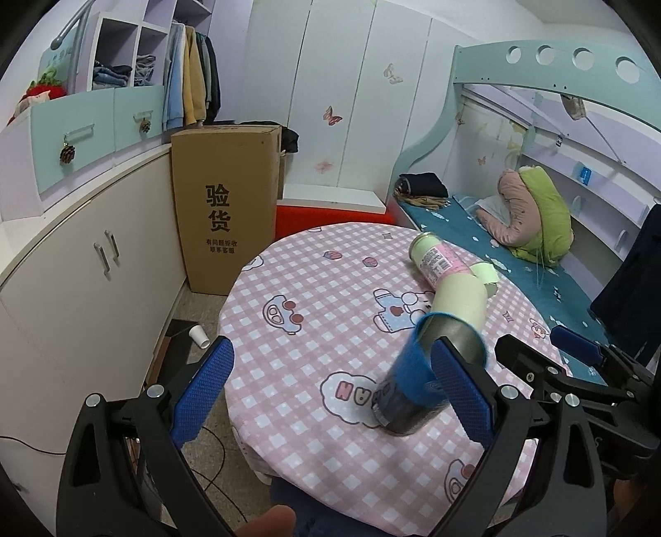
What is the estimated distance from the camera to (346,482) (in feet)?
0.543

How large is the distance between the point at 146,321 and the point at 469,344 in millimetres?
1083

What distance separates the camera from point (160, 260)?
0.927m

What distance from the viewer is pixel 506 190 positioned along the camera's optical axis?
138.1 centimetres

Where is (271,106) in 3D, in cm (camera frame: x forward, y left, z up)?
(138.0, 37.9, 105.2)

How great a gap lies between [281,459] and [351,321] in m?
0.198

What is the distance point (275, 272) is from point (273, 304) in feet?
0.228

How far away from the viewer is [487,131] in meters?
1.536

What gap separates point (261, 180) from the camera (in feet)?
3.200

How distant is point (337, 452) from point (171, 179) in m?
1.164

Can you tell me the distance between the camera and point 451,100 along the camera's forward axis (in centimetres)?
138.5

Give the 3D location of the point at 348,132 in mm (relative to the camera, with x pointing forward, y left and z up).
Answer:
(1548, -120, 923)

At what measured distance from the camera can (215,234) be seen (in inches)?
43.31

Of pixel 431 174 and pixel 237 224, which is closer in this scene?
pixel 237 224

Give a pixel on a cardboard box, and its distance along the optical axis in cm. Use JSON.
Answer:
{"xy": [225, 207], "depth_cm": 102.7}

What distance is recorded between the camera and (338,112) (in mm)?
1458

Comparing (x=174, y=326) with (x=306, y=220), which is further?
(x=306, y=220)

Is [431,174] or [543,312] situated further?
[431,174]
